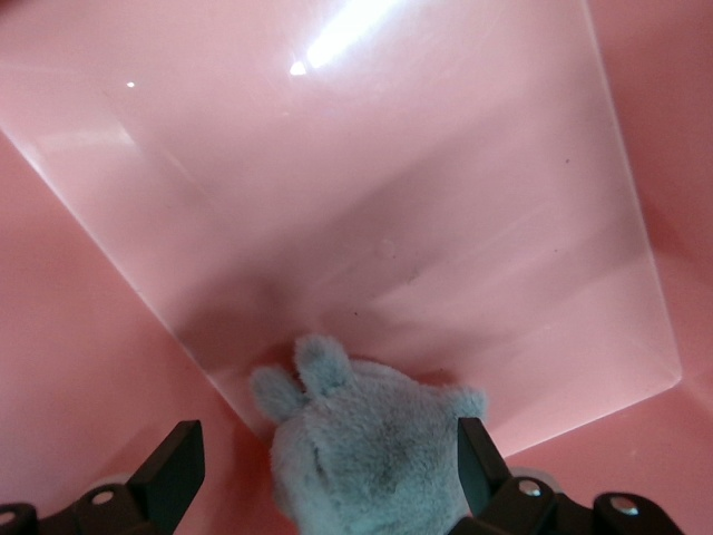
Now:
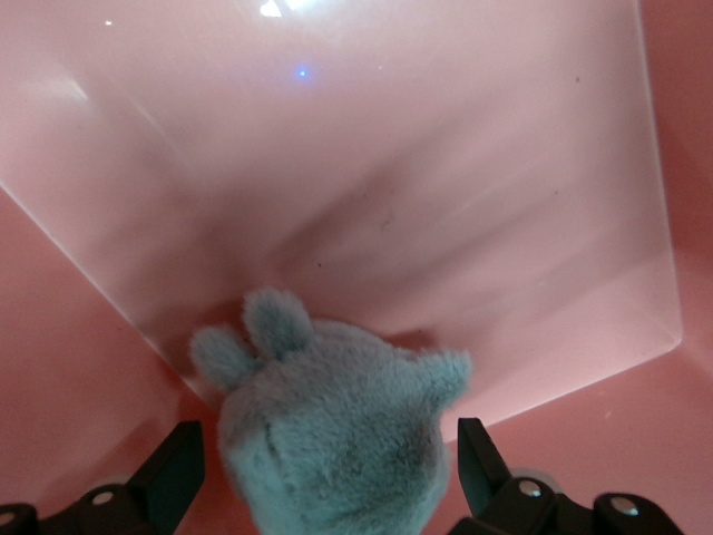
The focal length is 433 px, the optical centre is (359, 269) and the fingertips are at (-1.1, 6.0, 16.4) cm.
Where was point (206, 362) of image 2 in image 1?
[262, 397]
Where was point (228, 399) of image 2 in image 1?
[281, 428]
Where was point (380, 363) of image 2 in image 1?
[409, 397]
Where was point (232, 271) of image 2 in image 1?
[281, 319]
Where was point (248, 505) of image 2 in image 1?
[298, 519]
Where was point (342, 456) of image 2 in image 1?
[379, 476]
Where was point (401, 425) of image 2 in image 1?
[428, 450]
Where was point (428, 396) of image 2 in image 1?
[450, 425]
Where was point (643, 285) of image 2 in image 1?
[642, 328]
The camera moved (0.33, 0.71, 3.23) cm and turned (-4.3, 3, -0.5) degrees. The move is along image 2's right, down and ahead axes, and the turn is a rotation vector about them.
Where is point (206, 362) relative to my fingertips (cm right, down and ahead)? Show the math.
Match in image 1: (262, 397)
Lens distortion: small
With the camera's turn undone = (262, 397) rotated by (4.3, -3, 0.5) degrees = (239, 363)
Parallax in x = 239 - 206 = 33 px
Pixels from centre = 239 - 359 = -120 px
Depth = (focal length * move right - pixels from centre * move ahead) / parallax = (433 * 0.33 - (-120) * 3.23) / 33 = (142.89 - (-387.6)) / 33 = 530.49 / 33 = 16.1 cm
Right of the camera = (x - centre x) * depth / focal length = (206 - 359) * 16.1 / 433 = -5.7 cm
Down from the camera = (y - centre y) * depth / focal length = (362 - 269) * 16.1 / 433 = 3.5 cm
From the fingertips = (right, down, depth) - fingertips = (-5.7, 3.5, 16.1) - (-1.1, 6.0, 16.4) = (-4.6, -2.5, -0.3) cm
Between the fingers? no
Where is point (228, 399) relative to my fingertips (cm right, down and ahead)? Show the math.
Match in image 1: (281, 428)
Lens distortion: small
With the camera's turn undone = (281, 428) rotated by (4.3, -3, 0.5) degrees = (258, 393)
Parallax in x = 258 - 228 = 30 px
Pixels from centre = 258 - 359 = -101 px
Depth = (focal length * move right - pixels from centre * move ahead) / parallax = (433 * 0.33 - (-101) * 3.23) / 30 = (142.89 - (-326.23)) / 30 = 469.12 / 30 = 15.6 cm
Right of the camera = (x - centre x) * depth / focal length = (228 - 359) * 15.6 / 433 = -4.7 cm
Down from the camera = (y - centre y) * depth / focal length = (399 - 269) * 15.6 / 433 = 4.7 cm
From the fingertips = (right, down, depth) - fingertips = (-4.7, 4.7, 15.6) - (-1.1, 6.0, 16.4) = (-3.6, -1.3, -0.8) cm
Between the fingers? maybe
